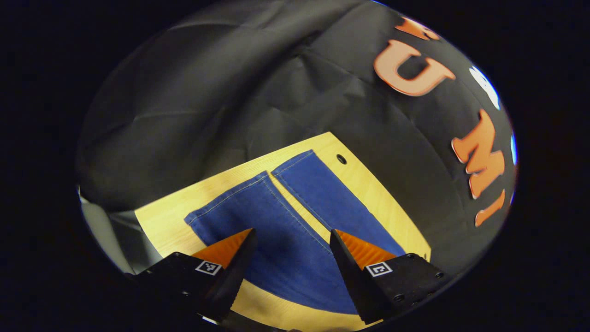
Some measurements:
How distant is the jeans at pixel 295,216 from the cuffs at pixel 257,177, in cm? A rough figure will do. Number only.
11
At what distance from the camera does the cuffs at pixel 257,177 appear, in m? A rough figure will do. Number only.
0.29
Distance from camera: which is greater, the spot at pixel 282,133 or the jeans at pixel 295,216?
spot at pixel 282,133
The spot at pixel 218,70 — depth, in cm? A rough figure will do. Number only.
34
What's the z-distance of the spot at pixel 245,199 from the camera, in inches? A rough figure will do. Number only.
10
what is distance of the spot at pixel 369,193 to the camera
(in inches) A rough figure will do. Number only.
20
